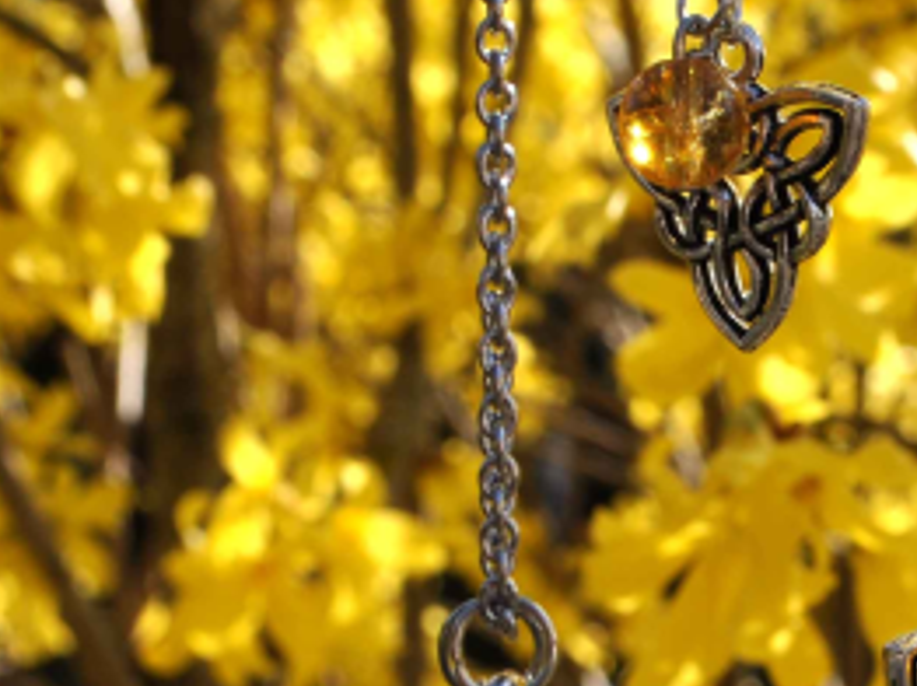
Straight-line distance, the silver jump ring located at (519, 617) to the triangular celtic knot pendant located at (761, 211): 1.3 inches.
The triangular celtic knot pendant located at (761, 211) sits 6.8 inches from the camera.
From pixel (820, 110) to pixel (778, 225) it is 0.3 inches.
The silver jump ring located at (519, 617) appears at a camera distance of 6.6 inches.
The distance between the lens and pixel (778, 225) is 6.8 inches.
